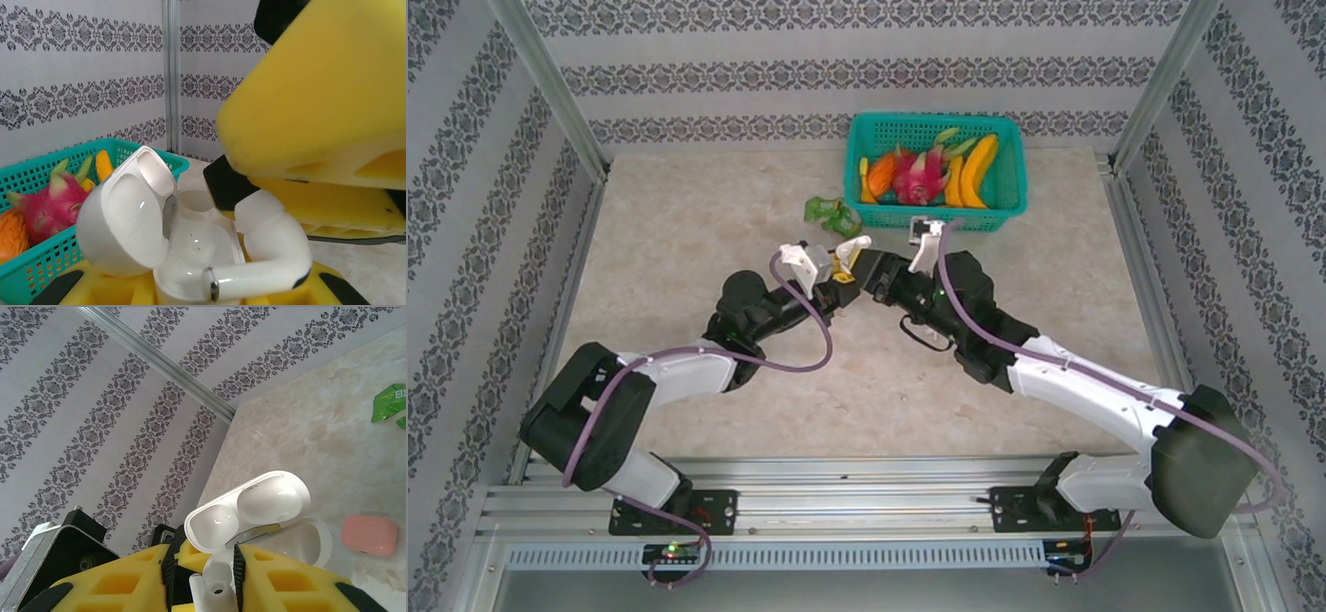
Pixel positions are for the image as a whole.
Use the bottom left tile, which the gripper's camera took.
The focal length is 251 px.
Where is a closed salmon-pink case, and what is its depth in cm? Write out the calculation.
Location: (369, 534)
Edges: (368, 553), (371, 516)
Apparent span = √((371 - 368)² + (553 - 516)²) = 37 px
True span ≈ 4.4 cm
Depth = focal length · true span / apparent span = 251 · 4.4 / 37 = 29.8 cm
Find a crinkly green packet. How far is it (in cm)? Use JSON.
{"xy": [388, 402], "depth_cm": 36.7}
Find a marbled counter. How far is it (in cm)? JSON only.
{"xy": [305, 435], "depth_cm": 49.7}
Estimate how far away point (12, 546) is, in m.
0.542
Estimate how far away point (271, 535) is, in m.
0.101
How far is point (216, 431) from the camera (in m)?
0.854
